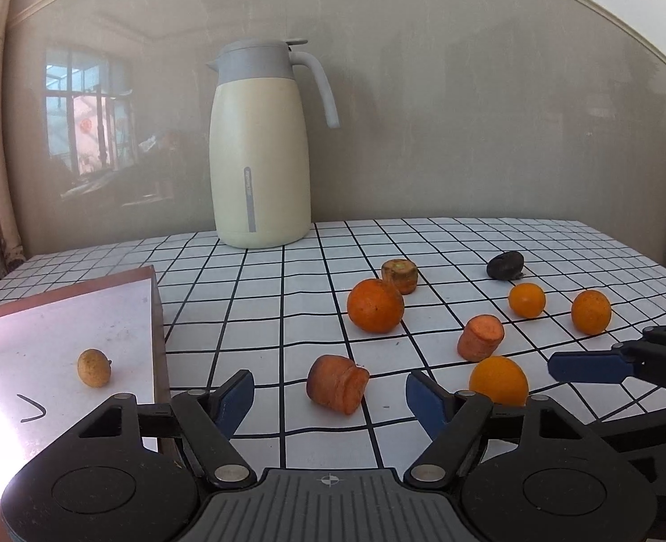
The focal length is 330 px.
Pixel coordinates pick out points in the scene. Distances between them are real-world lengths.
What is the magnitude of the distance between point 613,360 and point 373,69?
1.669ft

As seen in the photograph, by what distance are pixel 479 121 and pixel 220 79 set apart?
426mm

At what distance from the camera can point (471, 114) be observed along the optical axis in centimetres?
50.6

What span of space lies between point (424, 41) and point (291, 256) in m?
0.425

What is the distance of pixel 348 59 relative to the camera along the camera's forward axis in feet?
1.497

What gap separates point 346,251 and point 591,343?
286mm

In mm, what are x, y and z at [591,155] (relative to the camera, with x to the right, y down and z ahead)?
(572, -271, 547)

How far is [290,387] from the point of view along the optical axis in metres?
0.192

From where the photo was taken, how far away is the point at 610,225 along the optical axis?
61.6 cm

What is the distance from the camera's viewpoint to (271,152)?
0.374 m

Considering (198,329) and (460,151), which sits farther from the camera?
(460,151)

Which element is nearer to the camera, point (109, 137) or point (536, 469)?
point (536, 469)

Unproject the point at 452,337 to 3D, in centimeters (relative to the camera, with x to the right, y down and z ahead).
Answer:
(8.9, 4.9, 23.5)

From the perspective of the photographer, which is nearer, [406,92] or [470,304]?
[470,304]

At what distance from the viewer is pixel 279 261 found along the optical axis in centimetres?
37.8

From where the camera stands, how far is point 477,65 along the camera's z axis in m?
0.471

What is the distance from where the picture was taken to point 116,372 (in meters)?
0.191

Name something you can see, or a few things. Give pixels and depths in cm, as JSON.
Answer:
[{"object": "dark fruit", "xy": [504, 265], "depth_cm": 31.2}, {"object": "carrot chunk", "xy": [337, 383], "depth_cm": 16.2}, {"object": "shallow brown box", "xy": [62, 341], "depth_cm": 21.3}, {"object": "cream thermos jug", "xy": [261, 148], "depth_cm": 36.9}]
